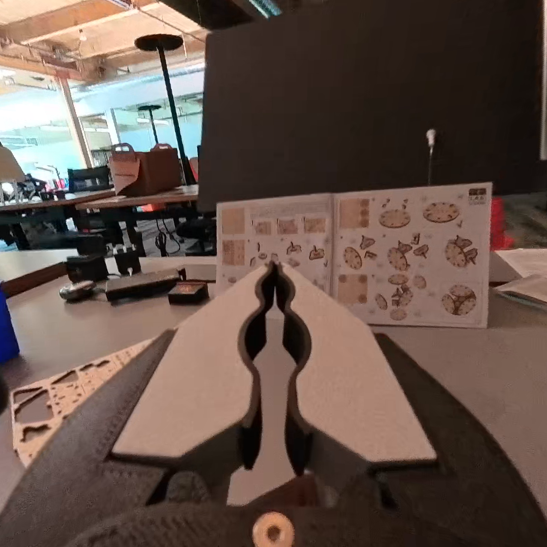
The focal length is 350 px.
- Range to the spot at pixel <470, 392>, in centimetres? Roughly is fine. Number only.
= 30
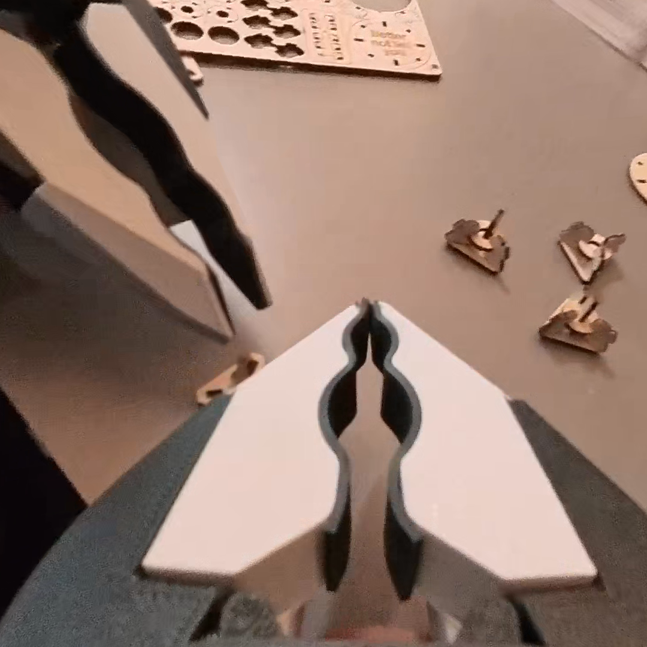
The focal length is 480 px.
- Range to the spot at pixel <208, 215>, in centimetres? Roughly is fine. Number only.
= 17
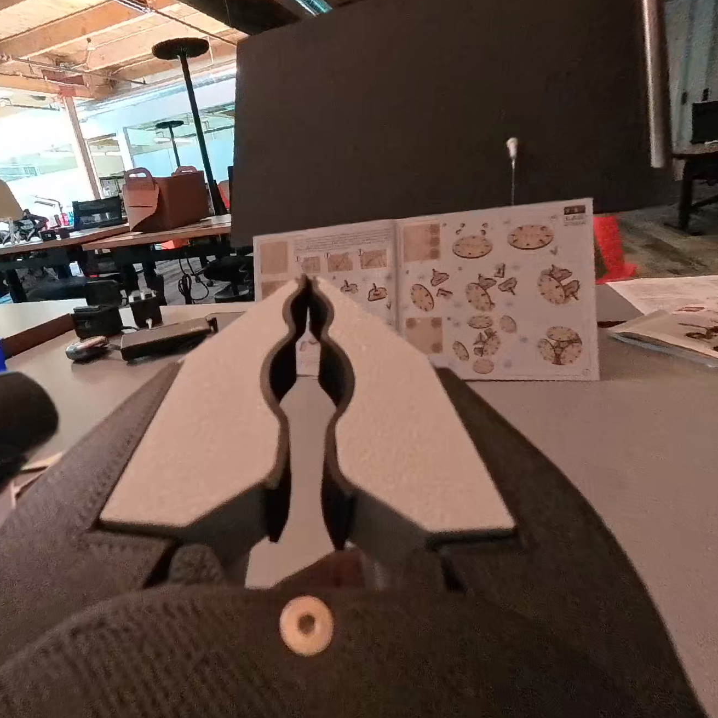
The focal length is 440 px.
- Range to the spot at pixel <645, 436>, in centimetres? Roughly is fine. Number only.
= 36
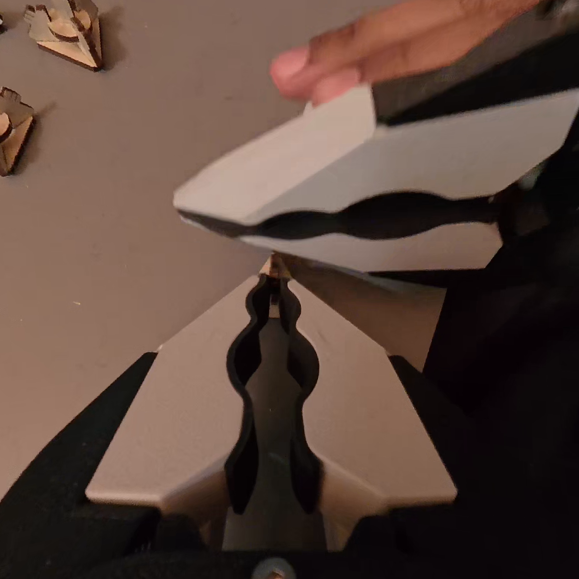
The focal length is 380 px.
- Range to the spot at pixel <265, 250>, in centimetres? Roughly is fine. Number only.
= 16
